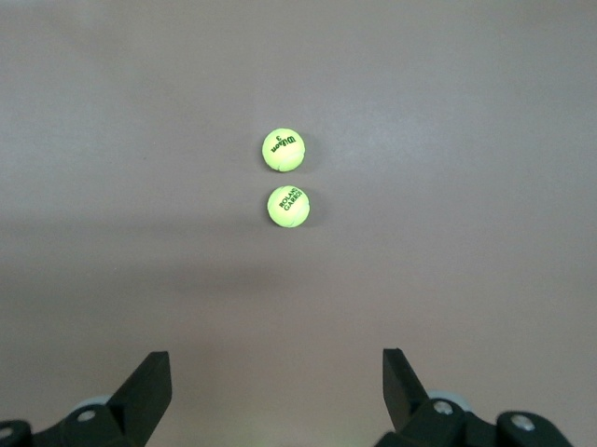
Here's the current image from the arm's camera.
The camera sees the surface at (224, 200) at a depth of 0.632m.
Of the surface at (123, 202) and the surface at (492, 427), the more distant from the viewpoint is the surface at (123, 202).
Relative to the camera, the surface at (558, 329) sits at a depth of 0.655m.
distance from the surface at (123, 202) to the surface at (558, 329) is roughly 0.819m
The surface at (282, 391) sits 0.687m from the camera.
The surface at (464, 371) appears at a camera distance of 0.672m.
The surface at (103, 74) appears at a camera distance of 0.603m.
